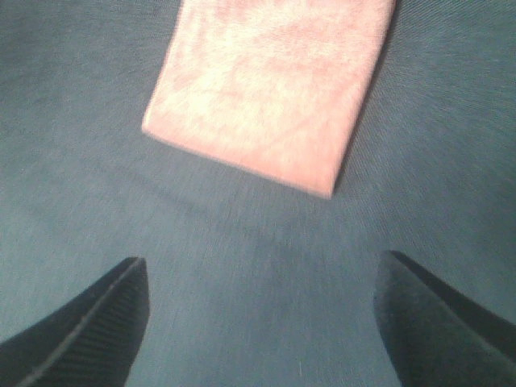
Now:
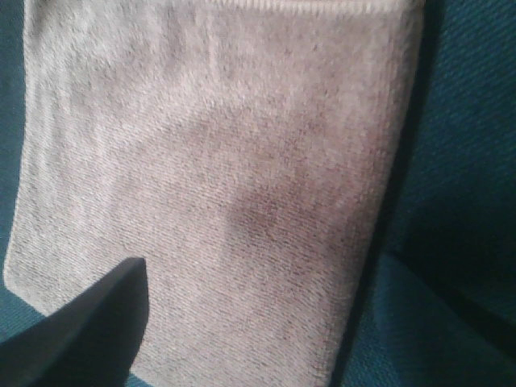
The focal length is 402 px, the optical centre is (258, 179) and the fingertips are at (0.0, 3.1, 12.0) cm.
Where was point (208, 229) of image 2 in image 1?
[290, 79]
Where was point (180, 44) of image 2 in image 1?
out of view
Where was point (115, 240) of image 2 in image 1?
[230, 91]
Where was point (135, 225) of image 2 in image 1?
[245, 81]
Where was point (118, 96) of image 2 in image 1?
[245, 14]
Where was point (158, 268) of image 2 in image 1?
[257, 102]
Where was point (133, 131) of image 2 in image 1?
[251, 31]
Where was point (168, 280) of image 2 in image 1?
[262, 108]
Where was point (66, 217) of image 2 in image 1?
[198, 80]
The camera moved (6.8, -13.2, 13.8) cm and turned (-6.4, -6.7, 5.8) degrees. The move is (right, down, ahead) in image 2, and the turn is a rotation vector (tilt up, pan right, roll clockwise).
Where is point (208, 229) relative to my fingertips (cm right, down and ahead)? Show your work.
Match in image 1: (290, 79)
Lens distortion: small
Without the rotation = (290, 79) rotated by (6.4, 6.7, -5.8) degrees = (327, 22)
Disparity in y = 22 - 229 = -207 px
Pixels from centre = 22 - 179 = -157 px
Depth = (focal length · move down - pixels from centre · move ahead) / disparity = (402 · (-13.2) - (-157) · 13.8) / (-207) = (-5306.4 - (-2166.6)) / (-207) = -3139.8 / (-207) = 15.2 cm
Right of the camera = (x - centre x) · depth / focal length = (208 - 258) · 15.2 / 402 = -1.9 cm
Down from the camera = (y - centre y) · depth / focal length = (229 - 179) · 15.2 / 402 = 1.9 cm
From the fingertips = (right, down, depth) - fingertips = (-1.9, 1.9, 15.2) - (0.0, 3.1, 12.0) = (-1.9, -1.2, 3.2) cm
If I closed now, would that point be between the fingertips? no
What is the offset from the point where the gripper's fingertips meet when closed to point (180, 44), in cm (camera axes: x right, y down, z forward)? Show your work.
Match in image 1: out of view, so can't triangulate
Depth ≈ 14.8 cm
Right of the camera = (x - centre x) · depth / focal length = (180 - 258) · 14.8 / 402 = -2.9 cm
Down from the camera = (y - centre y) · depth / focal length = (44 - 179) · 14.8 / 402 = -5.0 cm
From the fingertips = (right, down, depth) - fingertips = (-2.9, -5.0, 14.8) - (0.0, 3.1, 12.0) = (-2.9, -8.1, 2.8) cm
If I closed now, would that point be between the fingertips? no
